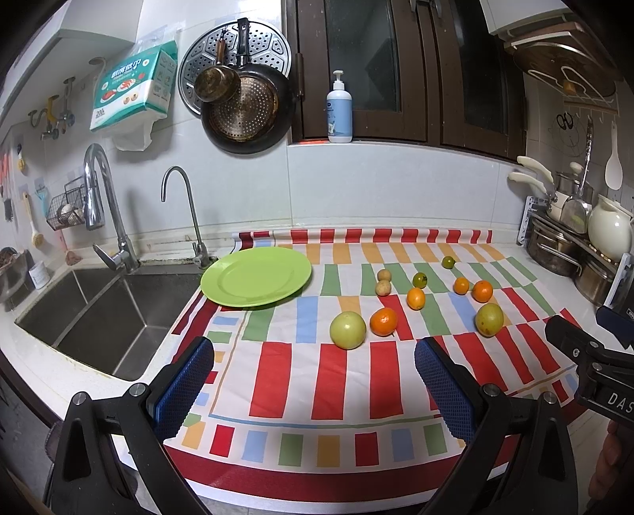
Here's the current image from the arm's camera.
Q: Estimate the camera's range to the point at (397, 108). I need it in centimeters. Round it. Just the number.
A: 52
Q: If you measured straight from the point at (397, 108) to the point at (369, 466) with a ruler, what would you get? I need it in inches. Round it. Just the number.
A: 29
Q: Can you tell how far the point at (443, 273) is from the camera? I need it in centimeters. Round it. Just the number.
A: 47
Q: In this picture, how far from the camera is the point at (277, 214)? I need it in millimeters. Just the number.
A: 609
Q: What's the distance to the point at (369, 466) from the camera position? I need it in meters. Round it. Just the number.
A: 0.17
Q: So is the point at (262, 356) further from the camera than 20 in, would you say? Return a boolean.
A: false
